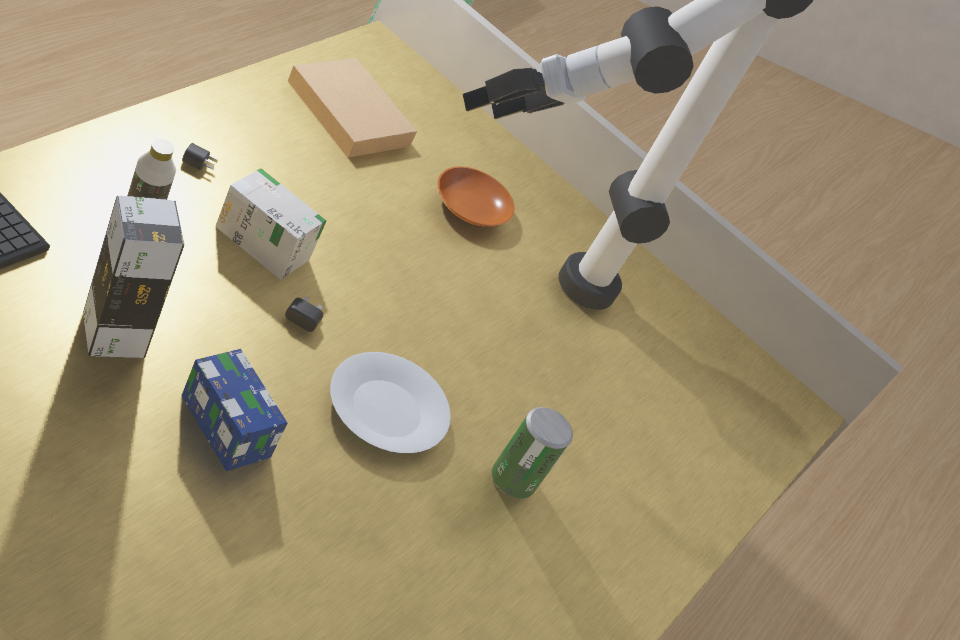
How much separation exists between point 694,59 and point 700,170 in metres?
0.62

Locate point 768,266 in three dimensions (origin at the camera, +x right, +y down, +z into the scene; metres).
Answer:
(0.466, -0.086, 2.118)

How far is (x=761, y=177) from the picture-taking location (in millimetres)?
4047

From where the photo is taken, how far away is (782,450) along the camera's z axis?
202.9cm

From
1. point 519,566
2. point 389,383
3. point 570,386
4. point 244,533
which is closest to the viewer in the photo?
point 244,533

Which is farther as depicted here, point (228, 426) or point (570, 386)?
point (570, 386)

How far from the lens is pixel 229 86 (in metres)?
2.09

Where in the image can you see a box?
(270, 223)

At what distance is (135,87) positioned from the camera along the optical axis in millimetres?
3159

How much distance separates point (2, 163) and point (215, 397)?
0.50m

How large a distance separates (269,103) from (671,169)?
2.161ft

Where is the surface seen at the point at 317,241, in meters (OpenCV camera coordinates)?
(-0.231, -0.112, 1.866)

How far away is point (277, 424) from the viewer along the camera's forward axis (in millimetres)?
1572

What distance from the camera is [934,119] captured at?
4.68 meters

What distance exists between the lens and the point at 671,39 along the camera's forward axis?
1640 millimetres

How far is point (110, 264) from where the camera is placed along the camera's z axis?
5.052ft

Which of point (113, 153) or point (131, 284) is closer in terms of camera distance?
point (131, 284)

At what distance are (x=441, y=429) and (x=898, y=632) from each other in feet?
5.42
